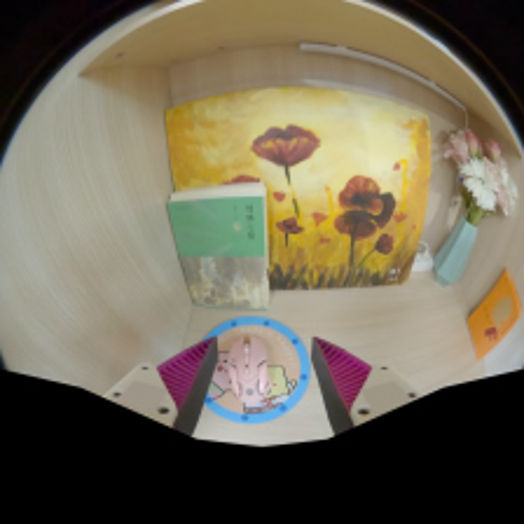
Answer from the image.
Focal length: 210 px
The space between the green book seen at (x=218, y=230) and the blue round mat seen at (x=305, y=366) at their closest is 1.9 cm.
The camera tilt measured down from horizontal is 44°.
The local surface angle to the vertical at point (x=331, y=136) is 12°.
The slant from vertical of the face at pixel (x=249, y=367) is 83°.
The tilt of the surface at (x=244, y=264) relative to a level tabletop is 77°.
